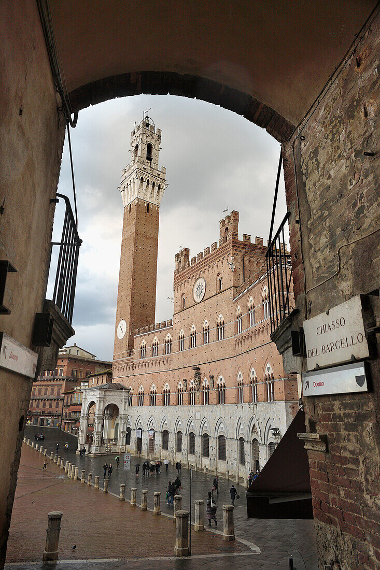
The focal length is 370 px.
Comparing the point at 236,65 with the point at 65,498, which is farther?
the point at 65,498

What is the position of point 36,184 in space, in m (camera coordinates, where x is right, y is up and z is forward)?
(-1.54, 1.01, 3.74)

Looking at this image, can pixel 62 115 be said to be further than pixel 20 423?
Yes

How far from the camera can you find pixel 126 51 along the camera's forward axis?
442 cm

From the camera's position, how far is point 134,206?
44.9 metres

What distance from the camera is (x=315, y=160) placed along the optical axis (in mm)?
4102

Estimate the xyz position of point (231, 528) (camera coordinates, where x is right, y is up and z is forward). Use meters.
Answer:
(1.02, -5.91, 9.02)

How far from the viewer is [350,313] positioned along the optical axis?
10.2ft

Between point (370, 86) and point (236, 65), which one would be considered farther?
point (236, 65)

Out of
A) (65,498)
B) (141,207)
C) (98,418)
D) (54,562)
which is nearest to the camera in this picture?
(54,562)

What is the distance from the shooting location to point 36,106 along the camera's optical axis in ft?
11.5

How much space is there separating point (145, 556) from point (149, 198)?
42.1m

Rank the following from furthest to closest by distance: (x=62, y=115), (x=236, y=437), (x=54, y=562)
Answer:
(x=236, y=437), (x=54, y=562), (x=62, y=115)

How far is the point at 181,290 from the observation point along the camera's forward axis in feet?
108

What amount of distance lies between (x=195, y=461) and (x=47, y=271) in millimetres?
24556

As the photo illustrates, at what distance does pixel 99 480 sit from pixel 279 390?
1061 cm

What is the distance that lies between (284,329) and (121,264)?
4132 centimetres

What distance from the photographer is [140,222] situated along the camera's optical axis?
4431cm

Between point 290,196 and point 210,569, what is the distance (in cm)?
632

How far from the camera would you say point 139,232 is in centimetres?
4391

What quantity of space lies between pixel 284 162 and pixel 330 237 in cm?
178

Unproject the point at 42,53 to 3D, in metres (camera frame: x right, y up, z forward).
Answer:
(-1.39, 2.19, 3.52)

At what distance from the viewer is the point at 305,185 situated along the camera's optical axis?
14.2ft
